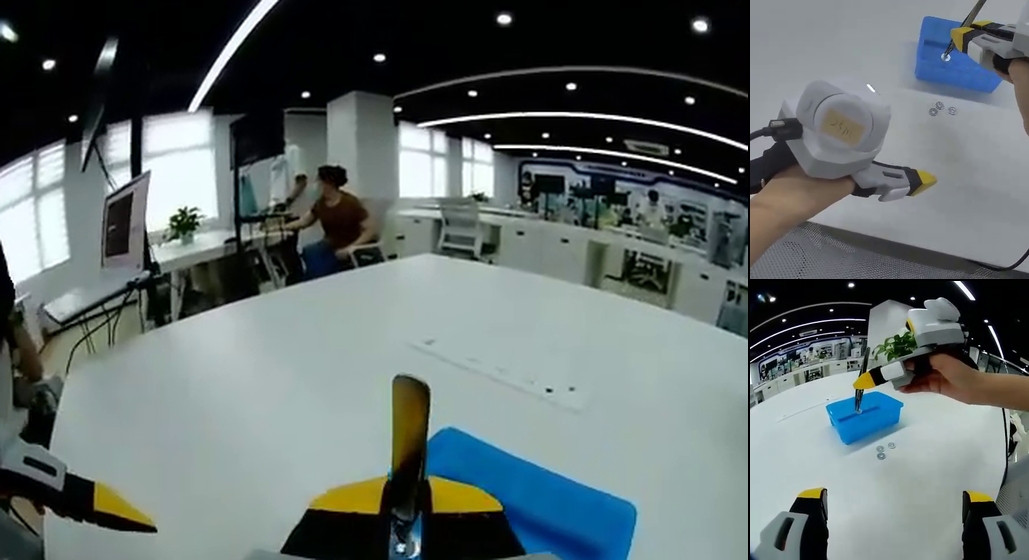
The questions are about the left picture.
### Estimate, in the real 3D scene, the distance from the point at (195, 351) to the point at (476, 168). A rough figure will do. Don't use digits.
eighteen feet

### Please give distance of the tweezers @ (411, 419) from the point at (449, 174). A rough figure will do. Don't use digits.
eighteen feet

### Quick one: the tweezers @ (411, 419) or the point at (195, 351), which is farther out from the camera?
the point at (195, 351)

### Is the camera closer to the point at (428, 190) than to the point at (270, 261)? Reply YES or NO.
NO

